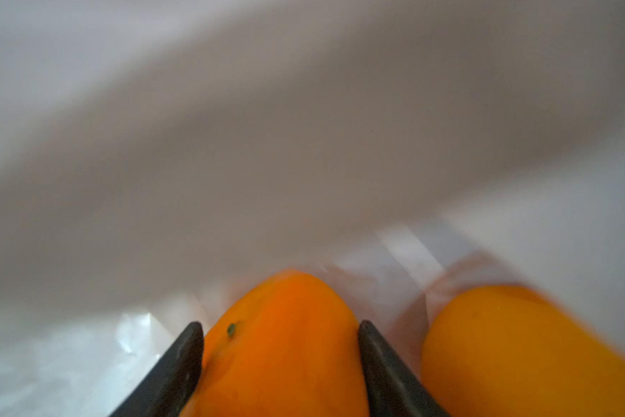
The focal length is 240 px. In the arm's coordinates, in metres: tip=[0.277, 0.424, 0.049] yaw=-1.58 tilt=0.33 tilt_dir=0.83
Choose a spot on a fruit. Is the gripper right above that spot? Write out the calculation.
Fruit: pixel (282, 365)
Where the gripper would land: (277, 333)
Error right in the picture: about 0.006 m
Error up in the picture: about 0.005 m (as if seen from straight overhead; perspective puts the point's pixel below the landing spot)
Picture right, in the arm's axes = (cos(yaw), sin(yaw)) = (cos(-1.58), sin(-1.58)) = (-0.009, -1.000)
Picture up, in the arm's axes = (-sin(yaw), cos(yaw)) = (1.000, -0.009)
Move = error right * picture right + error up * picture up = 0.006 * (-0.009, -1.000) + 0.005 * (1.000, -0.009) = (0.005, -0.006) m
Target = tip + move = (0.277, 0.424) + (0.005, -0.006) = (0.282, 0.418) m
Length of the move = sqrt(0.005^2 + (-0.006)^2) = 0.008 m
Lined up (within 0.02 m)? 0.008 < 0.02, so yes
